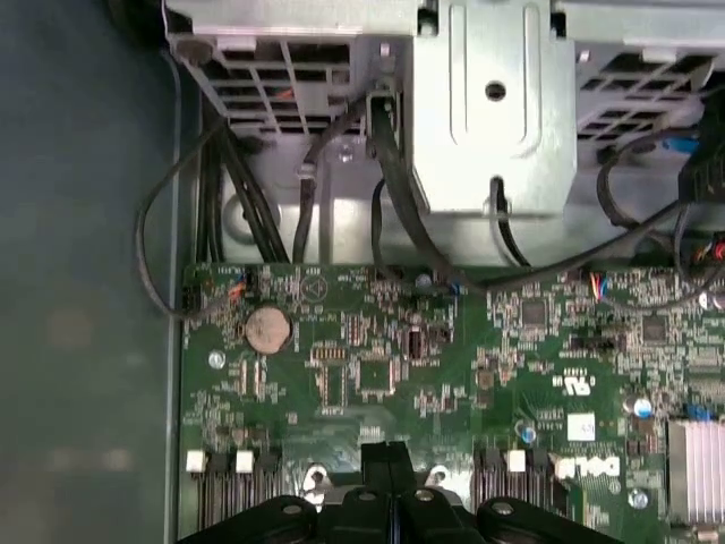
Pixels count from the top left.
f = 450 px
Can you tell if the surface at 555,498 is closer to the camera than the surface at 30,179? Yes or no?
no
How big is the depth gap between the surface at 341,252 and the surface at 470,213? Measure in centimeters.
9.2 cm
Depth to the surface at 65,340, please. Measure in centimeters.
12.5 cm
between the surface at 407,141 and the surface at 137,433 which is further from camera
the surface at 137,433
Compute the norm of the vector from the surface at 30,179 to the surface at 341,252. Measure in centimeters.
13.4 cm
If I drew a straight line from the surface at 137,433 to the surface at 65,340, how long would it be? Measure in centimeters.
6.0 cm
